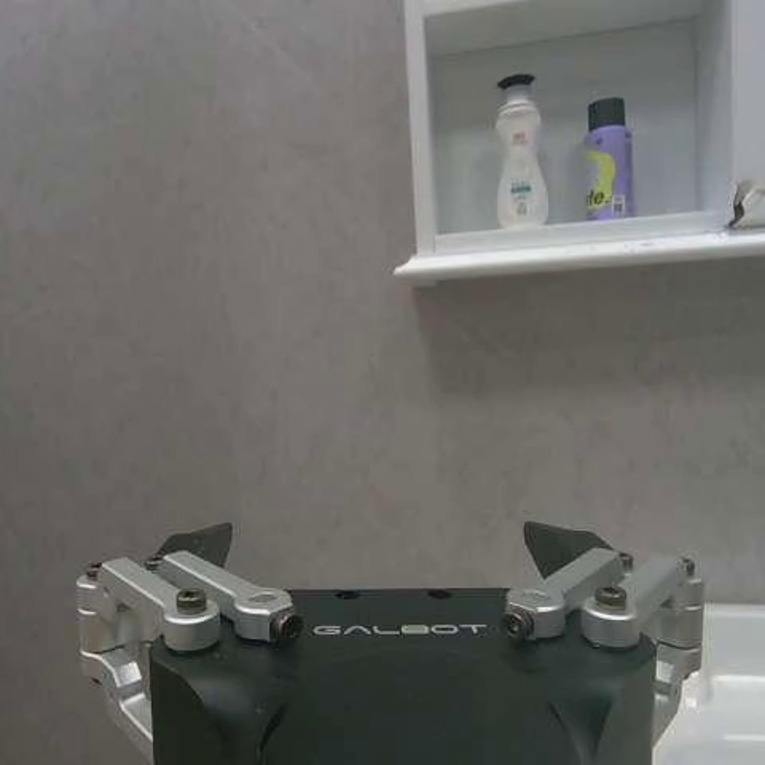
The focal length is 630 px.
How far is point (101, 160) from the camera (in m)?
0.771
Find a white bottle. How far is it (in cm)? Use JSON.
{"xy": [523, 200], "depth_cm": 59.6}
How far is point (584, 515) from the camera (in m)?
0.686
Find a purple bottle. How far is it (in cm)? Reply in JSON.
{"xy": [608, 142], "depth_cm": 59.3}
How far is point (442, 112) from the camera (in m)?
0.675
